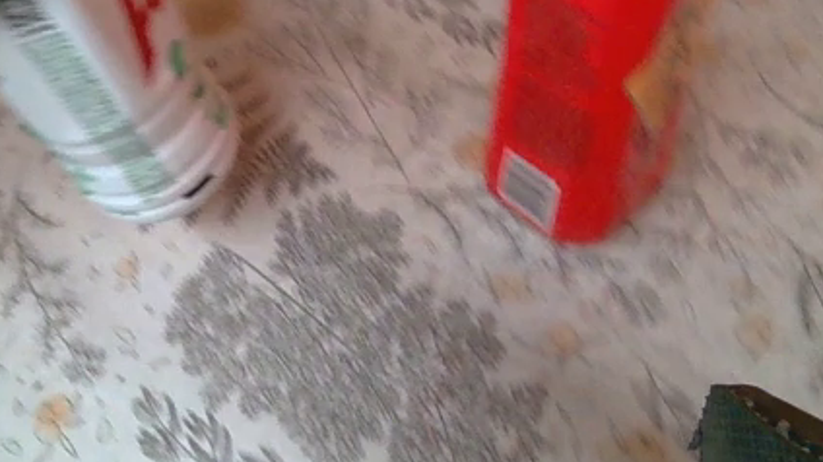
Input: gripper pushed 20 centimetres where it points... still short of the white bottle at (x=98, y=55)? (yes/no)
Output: No
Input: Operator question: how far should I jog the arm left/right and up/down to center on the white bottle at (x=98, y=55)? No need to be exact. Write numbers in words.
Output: Seven centimetres to the left and zero centimetres up
